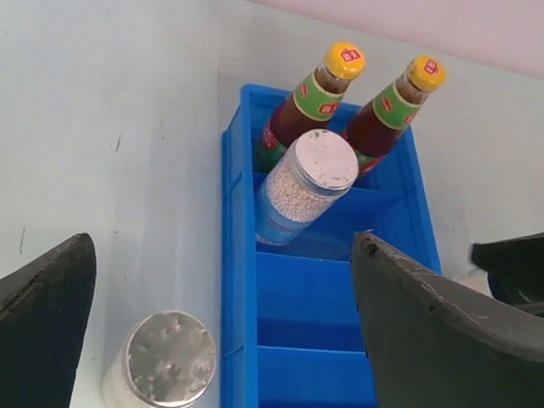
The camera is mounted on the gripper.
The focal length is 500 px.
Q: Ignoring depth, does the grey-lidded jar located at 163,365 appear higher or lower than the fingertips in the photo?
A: lower
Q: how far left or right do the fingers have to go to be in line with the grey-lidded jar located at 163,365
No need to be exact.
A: 4 cm left
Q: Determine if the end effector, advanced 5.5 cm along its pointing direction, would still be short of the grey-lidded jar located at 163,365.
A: no
